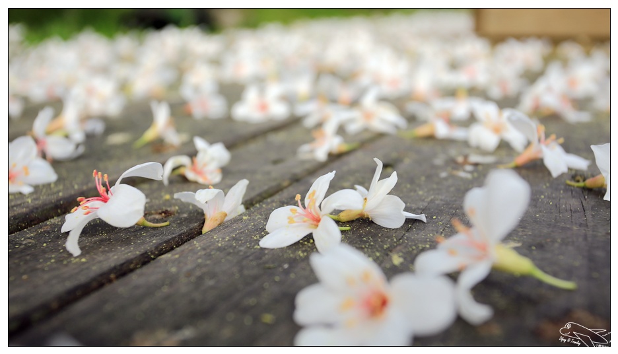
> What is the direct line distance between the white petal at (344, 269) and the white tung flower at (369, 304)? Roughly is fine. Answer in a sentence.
The direct distance between the white petal at (344, 269) and the white tung flower at (369, 304) works out to 1 centimetre.
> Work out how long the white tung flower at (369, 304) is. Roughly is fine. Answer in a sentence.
The real-world length of the white tung flower at (369, 304) comes to approximately 4 centimetres.
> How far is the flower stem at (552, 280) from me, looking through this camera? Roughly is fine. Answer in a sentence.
The estimated depth of the flower stem at (552, 280) from the camera is 23 centimetres.
